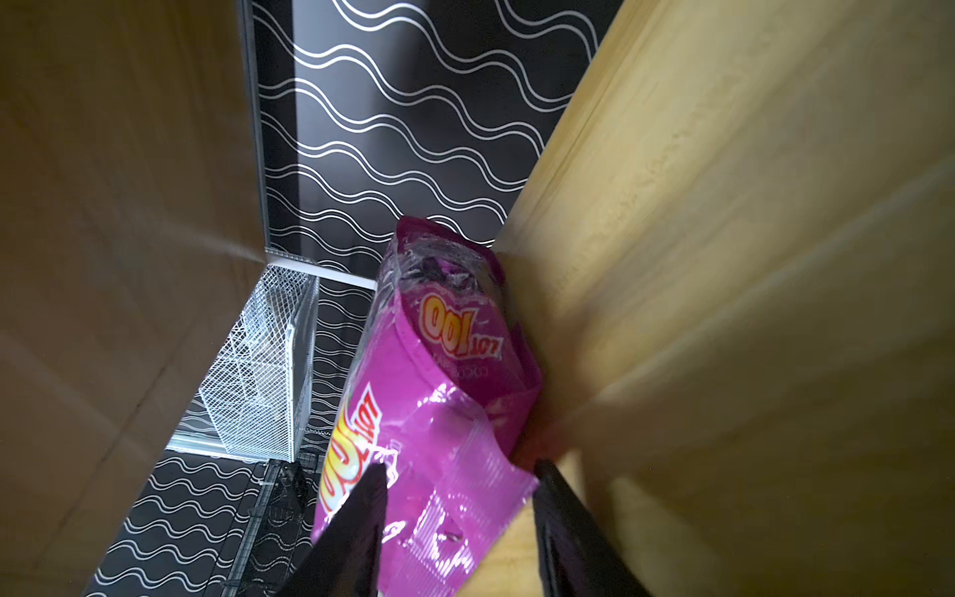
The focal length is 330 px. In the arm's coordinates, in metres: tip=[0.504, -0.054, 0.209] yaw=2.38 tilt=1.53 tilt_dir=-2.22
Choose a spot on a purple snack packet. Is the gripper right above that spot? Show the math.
Purple snack packet: at (439, 387)
Going straight down, the gripper lands at: (473, 483)
Offset right in the image ~ 0.013 m, ignoring height (the point only appears left of the landing spot because of the viewpoint)
Offset up in the image ~ 0.018 m
Image right, in the arm's axes = (cos(yaw), sin(yaw)) = (cos(2.38), sin(2.38)) = (-0.724, 0.690)
Image up, in the arm's axes = (-sin(yaw), cos(yaw)) = (-0.690, -0.724)
Move = offset right * image right + offset up * image up = 0.013 * (-0.724, 0.690) + 0.018 * (-0.690, -0.724) = (-0.022, -0.004) m
Goal = tip + move = (0.504, -0.054) + (-0.022, -0.004) = (0.482, -0.058) m
Distance to move = sqrt((-0.022)**2 + (-0.004)**2) = 0.022 m
Lined up (within 0.02 m)? 0.022 >= 0.02, so no
